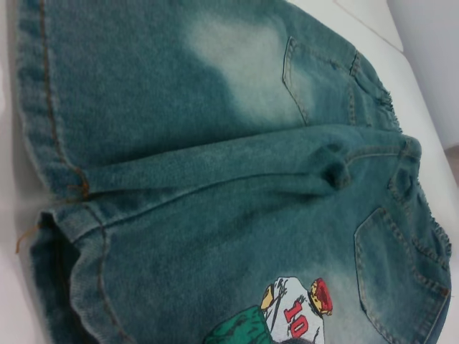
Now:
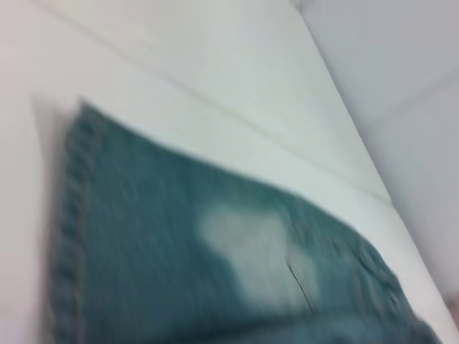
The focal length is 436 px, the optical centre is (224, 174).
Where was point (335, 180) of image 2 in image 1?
[345, 17]
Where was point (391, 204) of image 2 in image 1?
[402, 53]
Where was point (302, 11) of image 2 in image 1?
out of view
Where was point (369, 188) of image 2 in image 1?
[381, 33]
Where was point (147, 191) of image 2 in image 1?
out of view
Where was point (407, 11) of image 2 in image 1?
out of view
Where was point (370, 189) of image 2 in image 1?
[382, 34]
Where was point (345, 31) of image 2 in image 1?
out of view
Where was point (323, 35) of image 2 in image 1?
out of view
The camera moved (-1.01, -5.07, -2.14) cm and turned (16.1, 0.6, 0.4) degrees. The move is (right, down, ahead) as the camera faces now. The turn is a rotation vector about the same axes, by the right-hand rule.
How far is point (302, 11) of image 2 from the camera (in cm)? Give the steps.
In image 1: out of view, so can't triangulate
Estimated depth: about 116.2 cm
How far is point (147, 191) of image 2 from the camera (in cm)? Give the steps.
In image 1: out of view, so can't triangulate
Estimated depth: about 30.8 cm
